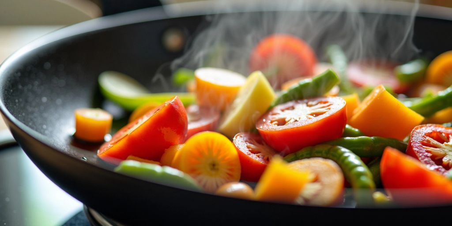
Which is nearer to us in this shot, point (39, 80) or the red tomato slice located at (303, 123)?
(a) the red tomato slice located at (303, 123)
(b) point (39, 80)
a
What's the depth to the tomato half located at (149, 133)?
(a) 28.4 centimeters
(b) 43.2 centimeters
b
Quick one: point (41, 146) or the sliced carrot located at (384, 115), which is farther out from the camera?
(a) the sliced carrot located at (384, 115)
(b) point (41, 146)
a
